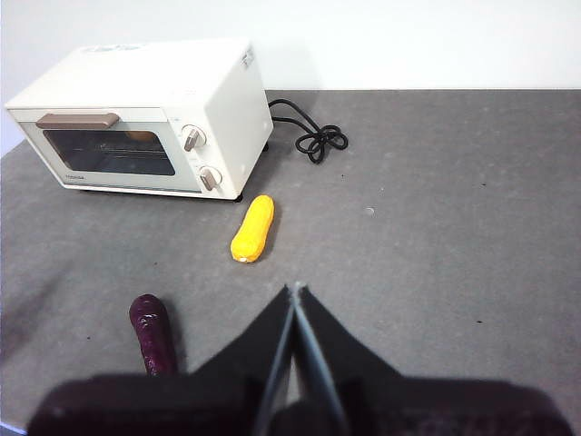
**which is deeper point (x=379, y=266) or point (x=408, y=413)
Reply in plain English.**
I'd go with point (x=379, y=266).

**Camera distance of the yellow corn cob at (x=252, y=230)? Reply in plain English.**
Looks like 23.7 inches.

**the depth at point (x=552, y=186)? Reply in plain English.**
Roughly 24.4 inches.

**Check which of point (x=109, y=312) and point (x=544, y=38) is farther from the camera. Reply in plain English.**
Point (x=544, y=38) is farther.

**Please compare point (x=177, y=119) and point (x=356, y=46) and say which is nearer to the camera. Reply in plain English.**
Point (x=177, y=119) is closest.

